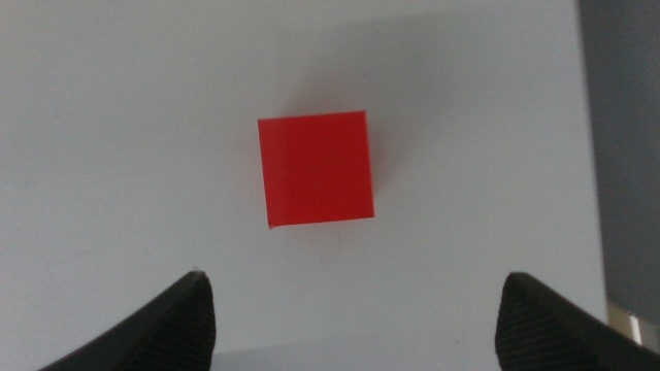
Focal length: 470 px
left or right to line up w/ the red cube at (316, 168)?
left
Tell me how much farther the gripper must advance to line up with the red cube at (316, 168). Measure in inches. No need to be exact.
4 inches
